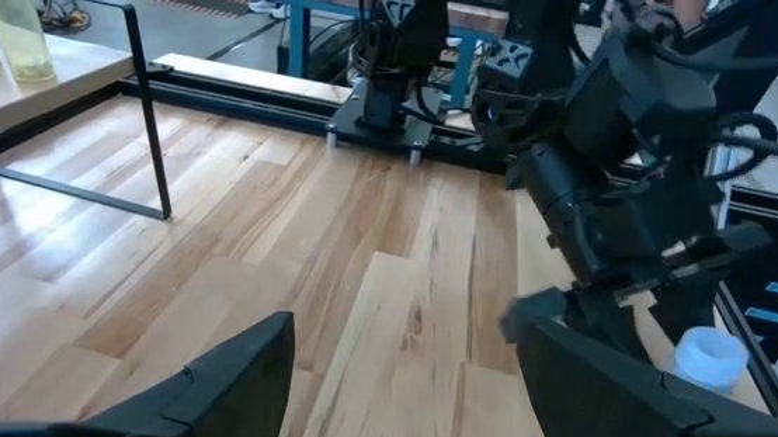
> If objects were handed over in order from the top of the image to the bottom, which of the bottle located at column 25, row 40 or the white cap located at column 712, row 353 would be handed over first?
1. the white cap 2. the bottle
2.
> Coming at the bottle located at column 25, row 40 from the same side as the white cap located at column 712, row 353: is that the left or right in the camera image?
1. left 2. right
2.
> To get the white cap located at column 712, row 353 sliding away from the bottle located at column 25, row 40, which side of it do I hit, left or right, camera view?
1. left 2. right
1.
